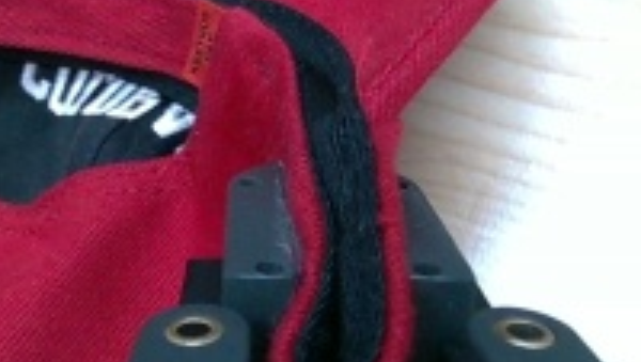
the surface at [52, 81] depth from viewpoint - 17.6 centimeters
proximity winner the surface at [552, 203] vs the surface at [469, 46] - the surface at [552, 203]
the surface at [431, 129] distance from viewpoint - 16.4 centimeters
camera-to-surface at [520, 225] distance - 14.8 centimeters
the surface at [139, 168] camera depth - 16.7 centimeters
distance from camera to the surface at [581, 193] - 15.1 centimeters
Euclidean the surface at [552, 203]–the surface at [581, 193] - 0.6 centimeters
